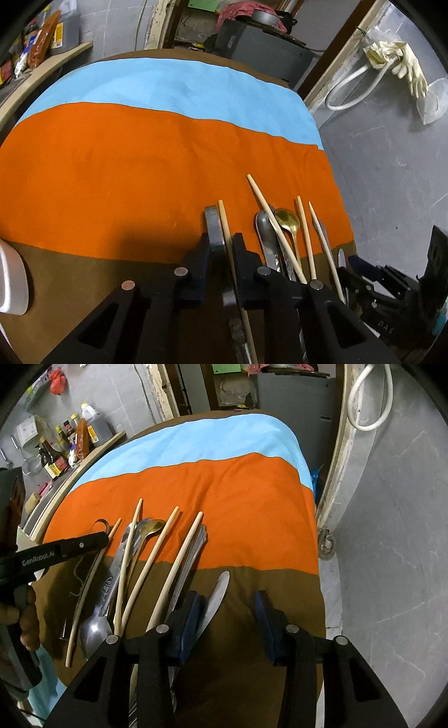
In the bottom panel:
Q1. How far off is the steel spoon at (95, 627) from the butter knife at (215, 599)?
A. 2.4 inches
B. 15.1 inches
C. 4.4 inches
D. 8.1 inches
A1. C

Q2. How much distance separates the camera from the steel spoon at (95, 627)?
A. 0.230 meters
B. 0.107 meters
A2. B

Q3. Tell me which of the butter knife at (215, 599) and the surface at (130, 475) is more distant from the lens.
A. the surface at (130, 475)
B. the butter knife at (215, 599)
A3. A

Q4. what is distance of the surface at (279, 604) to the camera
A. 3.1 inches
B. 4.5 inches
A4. B

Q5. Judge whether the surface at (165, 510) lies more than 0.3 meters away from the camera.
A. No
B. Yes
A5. A

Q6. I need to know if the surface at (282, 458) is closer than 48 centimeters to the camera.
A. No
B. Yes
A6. B

